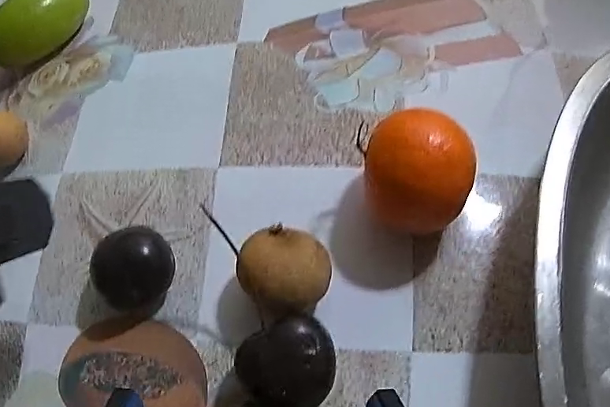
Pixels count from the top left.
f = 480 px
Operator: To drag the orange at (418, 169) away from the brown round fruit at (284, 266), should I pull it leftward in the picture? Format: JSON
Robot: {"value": "no"}
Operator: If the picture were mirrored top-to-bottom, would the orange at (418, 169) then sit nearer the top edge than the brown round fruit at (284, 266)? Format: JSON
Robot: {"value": "no"}
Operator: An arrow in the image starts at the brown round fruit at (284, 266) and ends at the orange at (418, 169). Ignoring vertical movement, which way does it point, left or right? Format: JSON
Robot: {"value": "right"}
